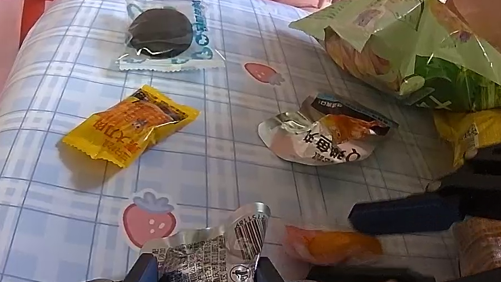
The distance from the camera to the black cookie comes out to 269 mm.
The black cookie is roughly 43 mm across.
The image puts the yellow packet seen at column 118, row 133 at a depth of 200 mm.
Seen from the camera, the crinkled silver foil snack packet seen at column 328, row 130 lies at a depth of 235 mm.
